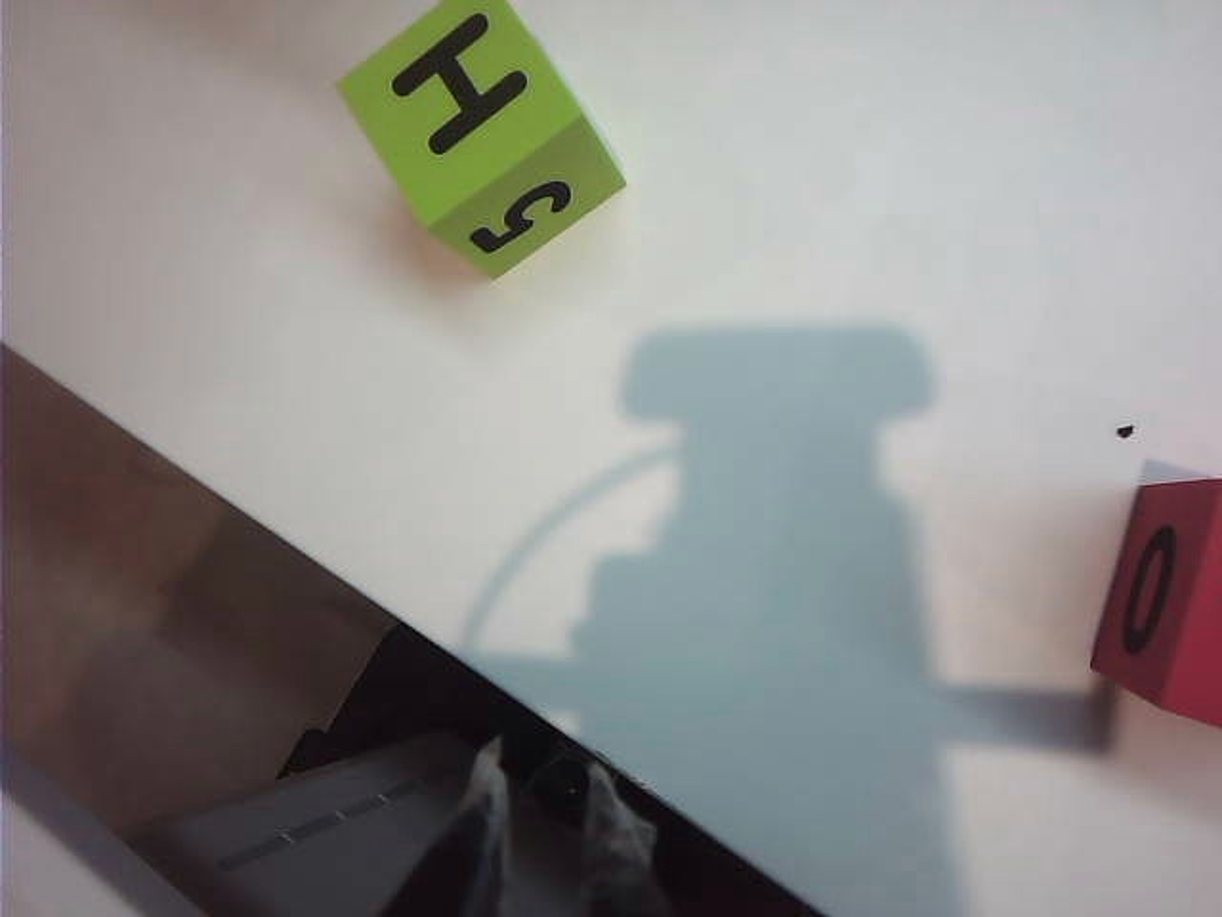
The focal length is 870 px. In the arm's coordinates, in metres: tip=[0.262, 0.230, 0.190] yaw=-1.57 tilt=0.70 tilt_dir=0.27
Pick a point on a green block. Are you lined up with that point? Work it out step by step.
Green block: at (489, 148)
Spot straight below the gripper: (717, 653)
Offset right in the image ≈ -0.054 m
Offset up in the image ≈ 0.130 m
Image right, in the arm's axes = (cos(yaw), sin(yaw)) = (cos(-1.57), sin(-1.57)) = (0.001, -1.000)
Image up, in the arm's axes = (-sin(yaw), cos(yaw)) = (1.000, 0.001)
Move = offset right * image right + offset up * image up = -0.054 * (0.001, -1.000) + 0.130 * (1.000, 0.001) = (0.130, 0.054) m
Target = tip + move = (0.262, 0.230) + (0.130, 0.054) = (0.392, 0.284) m
Distance to move = sqrt(0.130^2 + 0.054^2) = 0.141 m
Lined up (within 0.02 m)? 0.141 >= 0.02, so no
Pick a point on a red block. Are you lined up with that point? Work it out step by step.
Red block: at (1159, 629)
Spot straight below the gripper: (717, 653)
Offset right in the image ≈ 0.101 m
Offset up in the image ≈ 0.014 m
Image right, in the arm's axes = (cos(yaw), sin(yaw)) = (cos(-1.57), sin(-1.57)) = (0.001, -1.000)
Image up, in the arm's axes = (-sin(yaw), cos(yaw)) = (1.000, 0.001)
Move = offset right * image right + offset up * image up = 0.101 * (0.001, -1.000) + 0.014 * (1.000, 0.001) = (0.014, -0.101) m
Target = tip + move = (0.262, 0.230) + (0.014, -0.101) = (0.276, 0.129) m
Distance to move = sqrt(0.014^2 + (-0.101)^2) = 0.102 m
Lined up (within 0.02 m)? 0.102 >= 0.02, so no
